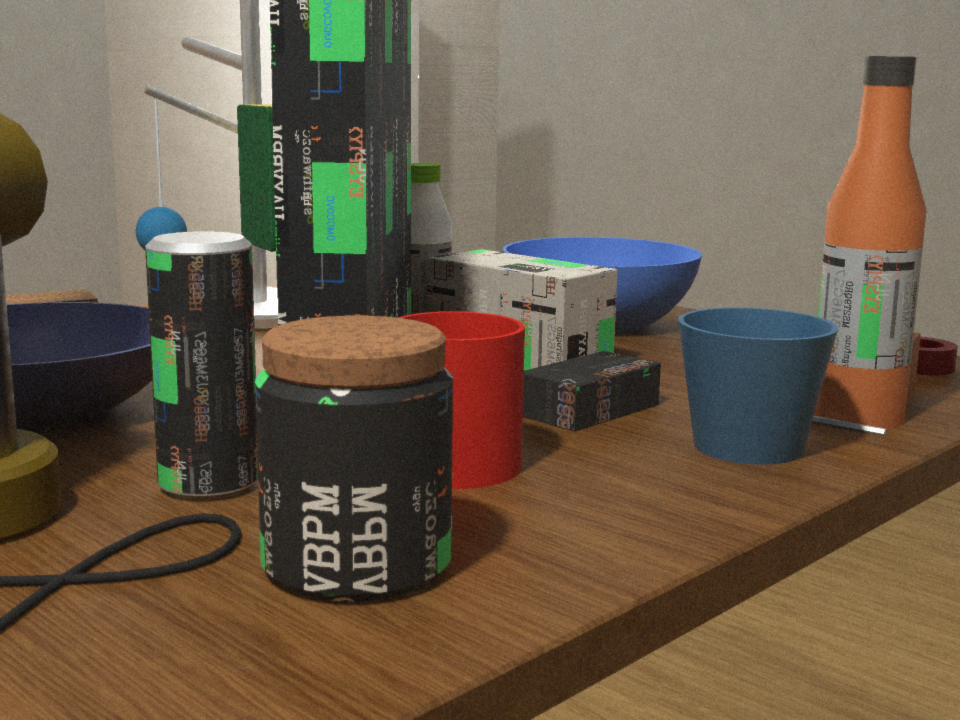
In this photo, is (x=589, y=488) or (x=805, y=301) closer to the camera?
(x=589, y=488)

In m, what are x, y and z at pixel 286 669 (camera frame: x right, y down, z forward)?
(-0.072, 0.116, 0.443)

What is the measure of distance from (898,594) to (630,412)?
1.820m

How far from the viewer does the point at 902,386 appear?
75.6 centimetres

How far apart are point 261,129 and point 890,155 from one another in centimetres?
46.1

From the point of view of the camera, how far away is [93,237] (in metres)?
3.498

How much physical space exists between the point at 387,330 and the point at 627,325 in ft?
1.690

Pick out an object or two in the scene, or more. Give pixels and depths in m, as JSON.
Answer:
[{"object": "jar", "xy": [354, 456], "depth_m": 0.478}, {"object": "bottle", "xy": [874, 256], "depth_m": 0.729}]

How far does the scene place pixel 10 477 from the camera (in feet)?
1.805

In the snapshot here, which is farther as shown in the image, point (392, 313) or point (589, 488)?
point (392, 313)

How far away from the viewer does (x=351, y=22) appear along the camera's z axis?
670mm

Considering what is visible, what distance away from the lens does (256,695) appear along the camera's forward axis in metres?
0.424

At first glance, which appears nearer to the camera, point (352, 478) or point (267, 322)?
point (352, 478)

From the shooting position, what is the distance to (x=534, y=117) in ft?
11.420

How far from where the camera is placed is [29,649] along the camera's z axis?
1.492ft

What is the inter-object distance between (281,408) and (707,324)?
0.336m

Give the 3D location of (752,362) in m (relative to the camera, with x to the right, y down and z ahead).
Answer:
(0.152, 0.001, 0.659)

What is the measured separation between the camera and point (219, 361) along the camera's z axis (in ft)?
1.953
